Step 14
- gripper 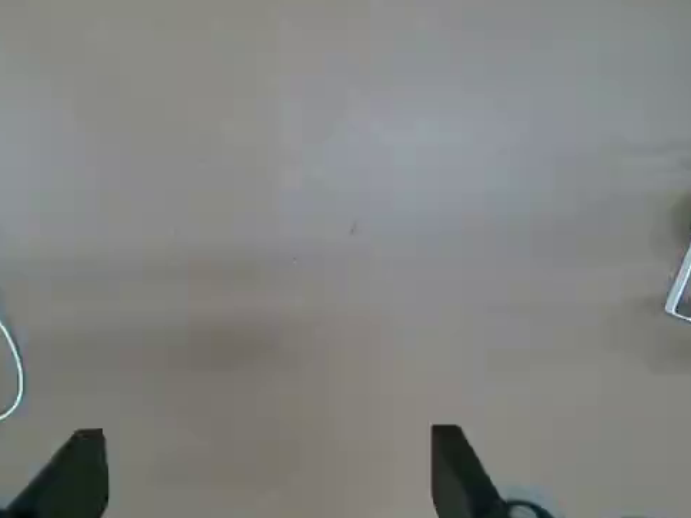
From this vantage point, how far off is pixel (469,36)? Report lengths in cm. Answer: 58.2 cm.
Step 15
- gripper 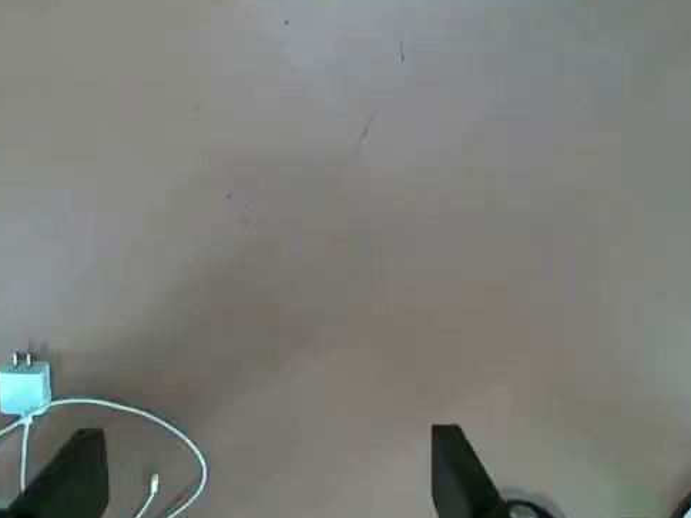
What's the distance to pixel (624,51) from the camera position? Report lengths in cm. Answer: 47.7 cm.
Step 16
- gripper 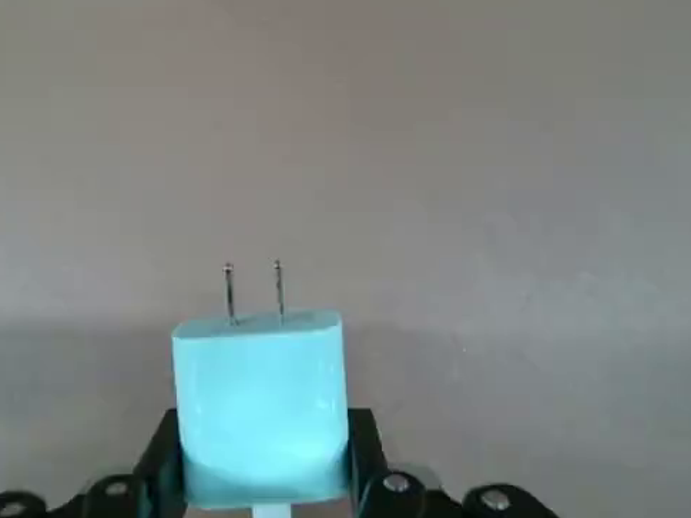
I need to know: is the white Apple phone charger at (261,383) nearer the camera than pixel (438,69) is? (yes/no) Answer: Yes.
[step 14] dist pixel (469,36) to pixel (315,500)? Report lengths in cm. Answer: 53.6 cm.
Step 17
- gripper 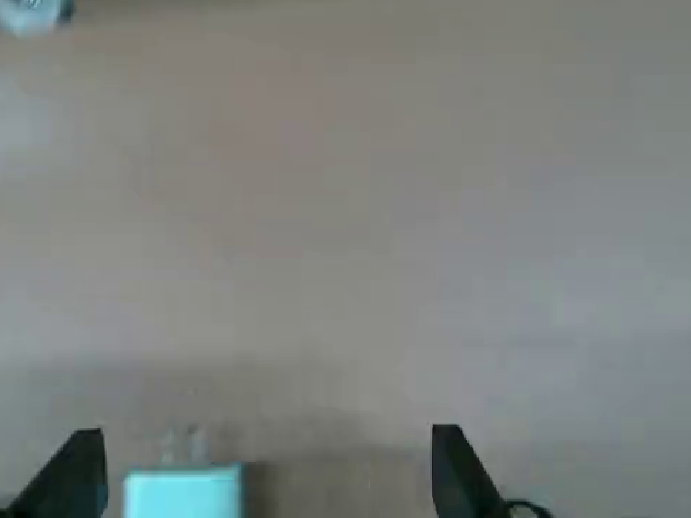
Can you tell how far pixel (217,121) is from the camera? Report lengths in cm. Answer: 26.4 cm.
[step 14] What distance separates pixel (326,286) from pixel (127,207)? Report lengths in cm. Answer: 23.5 cm.
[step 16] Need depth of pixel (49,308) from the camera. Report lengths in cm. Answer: 19.5 cm.
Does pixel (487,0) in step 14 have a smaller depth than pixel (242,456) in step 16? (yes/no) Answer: No.
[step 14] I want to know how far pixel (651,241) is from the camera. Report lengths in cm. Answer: 61.3 cm.
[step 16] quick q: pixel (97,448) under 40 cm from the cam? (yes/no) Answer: Yes.
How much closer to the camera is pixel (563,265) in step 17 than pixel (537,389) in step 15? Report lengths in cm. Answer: 31.3 cm.
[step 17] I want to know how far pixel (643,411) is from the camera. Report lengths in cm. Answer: 24.0 cm.
